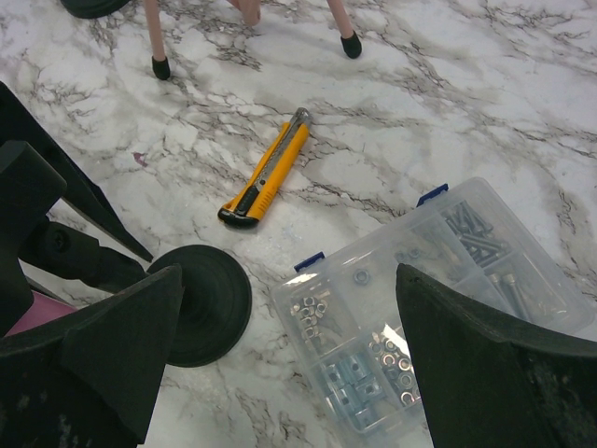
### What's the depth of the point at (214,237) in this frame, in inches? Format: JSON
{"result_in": 14.2}

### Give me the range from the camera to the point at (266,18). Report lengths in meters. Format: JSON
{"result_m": 0.455}

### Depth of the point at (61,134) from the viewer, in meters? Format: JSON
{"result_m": 0.433}

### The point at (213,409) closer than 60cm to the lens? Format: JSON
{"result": true}

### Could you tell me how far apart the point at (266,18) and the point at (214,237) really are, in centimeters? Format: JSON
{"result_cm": 29.1}

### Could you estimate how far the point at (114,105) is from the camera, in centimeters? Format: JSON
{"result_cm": 43.8}

